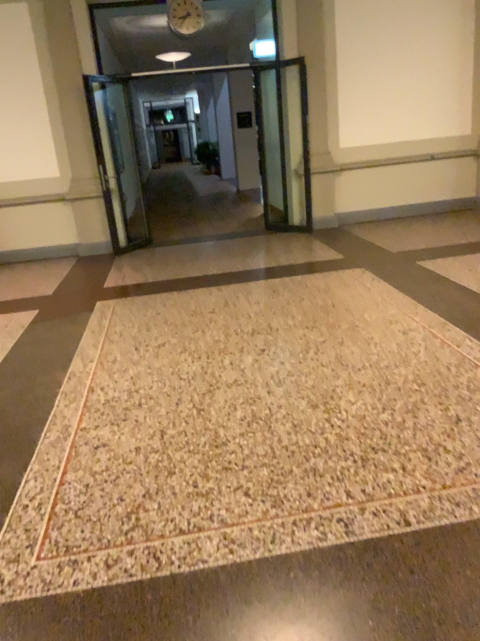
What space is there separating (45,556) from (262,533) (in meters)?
0.82

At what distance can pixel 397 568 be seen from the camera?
180cm

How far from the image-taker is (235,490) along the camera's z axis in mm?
2275

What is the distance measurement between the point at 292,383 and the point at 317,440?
25.6 inches

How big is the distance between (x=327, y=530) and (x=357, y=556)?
0.51 feet

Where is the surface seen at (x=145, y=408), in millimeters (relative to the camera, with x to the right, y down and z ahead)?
(-537, 541, 3062)

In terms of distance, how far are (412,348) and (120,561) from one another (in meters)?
2.32

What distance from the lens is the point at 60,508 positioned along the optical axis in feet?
7.44

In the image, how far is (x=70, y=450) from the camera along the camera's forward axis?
2.70 m

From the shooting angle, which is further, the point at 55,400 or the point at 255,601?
the point at 55,400

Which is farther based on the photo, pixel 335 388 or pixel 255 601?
pixel 335 388

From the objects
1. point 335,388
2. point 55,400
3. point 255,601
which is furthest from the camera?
point 55,400

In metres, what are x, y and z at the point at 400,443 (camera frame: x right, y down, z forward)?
(0.75, 0.60, 2.49)

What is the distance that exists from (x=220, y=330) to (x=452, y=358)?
168cm

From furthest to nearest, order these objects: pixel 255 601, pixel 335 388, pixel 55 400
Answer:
pixel 55 400 → pixel 335 388 → pixel 255 601

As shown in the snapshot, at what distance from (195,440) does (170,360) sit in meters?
1.07

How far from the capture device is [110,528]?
6.97 ft

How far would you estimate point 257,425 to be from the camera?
2.76m

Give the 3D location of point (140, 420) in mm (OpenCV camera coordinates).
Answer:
(-541, 586, 2930)

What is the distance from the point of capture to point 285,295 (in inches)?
189

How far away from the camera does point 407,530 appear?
1960 mm

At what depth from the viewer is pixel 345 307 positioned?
14.4 ft
